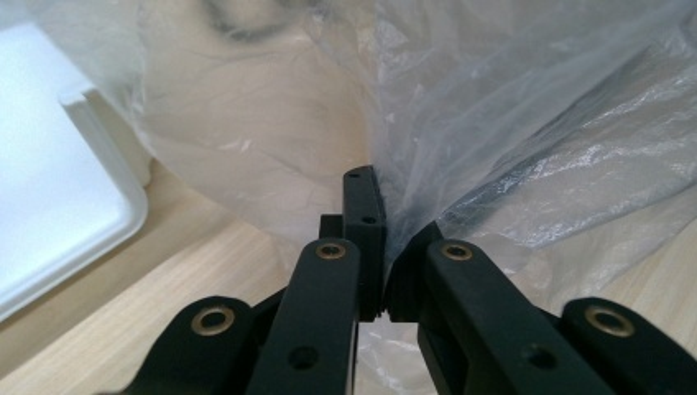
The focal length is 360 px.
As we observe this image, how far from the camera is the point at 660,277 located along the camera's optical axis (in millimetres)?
207

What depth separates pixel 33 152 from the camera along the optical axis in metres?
0.185

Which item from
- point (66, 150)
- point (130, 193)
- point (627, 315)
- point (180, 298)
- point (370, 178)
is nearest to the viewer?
point (627, 315)

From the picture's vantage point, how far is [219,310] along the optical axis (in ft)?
0.209

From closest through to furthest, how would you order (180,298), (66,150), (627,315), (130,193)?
(627,315), (130,193), (180,298), (66,150)

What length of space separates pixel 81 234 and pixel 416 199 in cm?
16.5

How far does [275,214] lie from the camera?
0.170m

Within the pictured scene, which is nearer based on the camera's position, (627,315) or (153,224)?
(627,315)

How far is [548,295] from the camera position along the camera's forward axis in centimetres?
18.7

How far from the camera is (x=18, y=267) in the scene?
0.524 ft

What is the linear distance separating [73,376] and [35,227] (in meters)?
0.073

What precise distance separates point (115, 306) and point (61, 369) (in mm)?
29

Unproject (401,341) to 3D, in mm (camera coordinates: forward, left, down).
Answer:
(164, -25, 66)

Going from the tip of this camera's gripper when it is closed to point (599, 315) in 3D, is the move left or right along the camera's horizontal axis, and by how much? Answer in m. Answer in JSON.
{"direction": "right", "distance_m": 0.034}

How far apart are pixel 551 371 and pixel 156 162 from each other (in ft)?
0.660

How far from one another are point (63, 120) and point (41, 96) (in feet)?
0.074

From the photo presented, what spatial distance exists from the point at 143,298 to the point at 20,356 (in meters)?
0.048

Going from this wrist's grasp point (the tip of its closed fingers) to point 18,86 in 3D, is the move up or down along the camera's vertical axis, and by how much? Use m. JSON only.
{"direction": "up", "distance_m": 0.065}

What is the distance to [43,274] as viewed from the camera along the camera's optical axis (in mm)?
147

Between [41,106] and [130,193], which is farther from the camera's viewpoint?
[41,106]

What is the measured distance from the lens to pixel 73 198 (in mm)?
177

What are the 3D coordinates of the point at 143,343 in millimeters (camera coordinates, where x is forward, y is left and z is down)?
(154, 89, 63)

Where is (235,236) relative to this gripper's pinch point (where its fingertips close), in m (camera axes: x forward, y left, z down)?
(0.070, 0.067, 0.018)

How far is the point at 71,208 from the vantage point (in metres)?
0.175

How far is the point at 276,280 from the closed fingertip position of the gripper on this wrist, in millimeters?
87

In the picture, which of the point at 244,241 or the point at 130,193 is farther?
the point at 244,241

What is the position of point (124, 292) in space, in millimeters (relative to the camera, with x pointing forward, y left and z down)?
(162, 103, 43)
